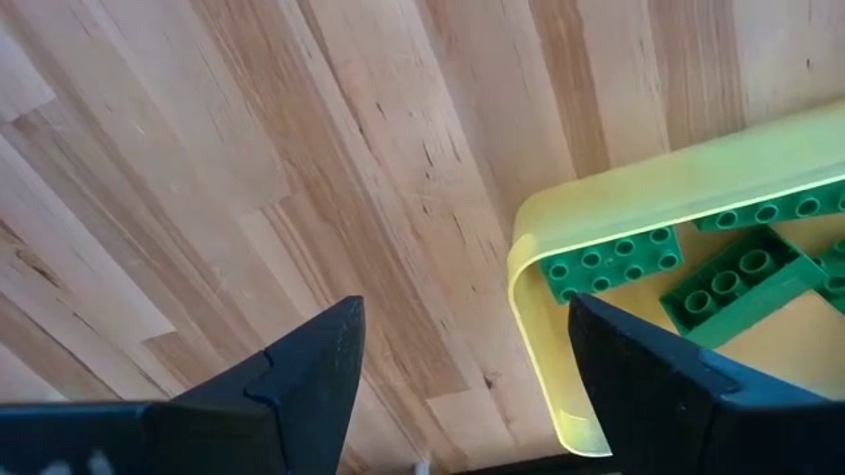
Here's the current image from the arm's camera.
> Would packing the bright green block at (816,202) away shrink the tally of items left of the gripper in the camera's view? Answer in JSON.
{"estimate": "no"}
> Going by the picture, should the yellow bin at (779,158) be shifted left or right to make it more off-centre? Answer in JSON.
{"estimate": "right"}
